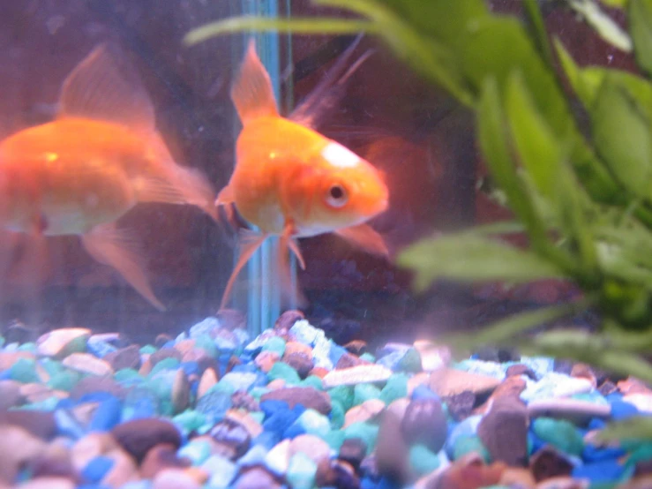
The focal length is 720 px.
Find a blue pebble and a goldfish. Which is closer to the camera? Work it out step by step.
Blue pebble: pixel (599, 471), depth ≈ 13.5 cm
Goldfish: pixel (295, 177), depth ≈ 17.3 cm
Compare the depths: 13.5 < 17.3
Closer: blue pebble
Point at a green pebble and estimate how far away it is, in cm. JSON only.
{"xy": [559, 434], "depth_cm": 15.0}
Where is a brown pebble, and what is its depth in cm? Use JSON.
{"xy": [146, 435], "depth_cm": 14.3}
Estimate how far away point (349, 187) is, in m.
0.166
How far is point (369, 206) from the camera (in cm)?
16.6
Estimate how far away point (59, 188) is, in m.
0.169
